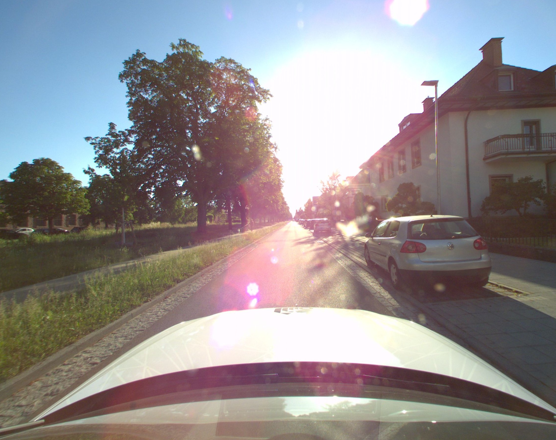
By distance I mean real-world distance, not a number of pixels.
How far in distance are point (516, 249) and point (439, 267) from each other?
4863mm

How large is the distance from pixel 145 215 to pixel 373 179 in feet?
160

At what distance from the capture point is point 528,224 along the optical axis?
10572mm

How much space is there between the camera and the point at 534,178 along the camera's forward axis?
13.4m

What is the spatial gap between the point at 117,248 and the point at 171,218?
54.9 meters

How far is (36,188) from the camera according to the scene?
31636mm

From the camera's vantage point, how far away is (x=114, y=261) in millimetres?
9070

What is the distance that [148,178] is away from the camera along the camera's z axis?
58.0 ft

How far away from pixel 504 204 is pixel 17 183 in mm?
47826

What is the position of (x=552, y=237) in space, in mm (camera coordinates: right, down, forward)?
(11716, 741, 9579)

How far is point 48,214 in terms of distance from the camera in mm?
32194

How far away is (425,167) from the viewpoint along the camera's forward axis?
16461 mm

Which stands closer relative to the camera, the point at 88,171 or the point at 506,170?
the point at 88,171

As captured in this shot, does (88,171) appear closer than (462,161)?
Yes

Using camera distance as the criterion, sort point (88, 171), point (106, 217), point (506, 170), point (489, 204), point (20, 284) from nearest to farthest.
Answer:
point (20, 284)
point (88, 171)
point (489, 204)
point (506, 170)
point (106, 217)

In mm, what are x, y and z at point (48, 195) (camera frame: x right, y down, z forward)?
(-29719, -3187, 32788)

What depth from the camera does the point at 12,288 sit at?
5688mm

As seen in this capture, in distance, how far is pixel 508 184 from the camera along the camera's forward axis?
11504mm

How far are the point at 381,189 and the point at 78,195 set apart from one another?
4173 centimetres

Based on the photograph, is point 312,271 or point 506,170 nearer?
point 312,271

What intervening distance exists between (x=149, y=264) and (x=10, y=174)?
40.2 m

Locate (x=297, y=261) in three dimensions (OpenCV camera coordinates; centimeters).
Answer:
(71, 144, 829)

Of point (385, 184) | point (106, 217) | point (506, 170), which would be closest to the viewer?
point (506, 170)
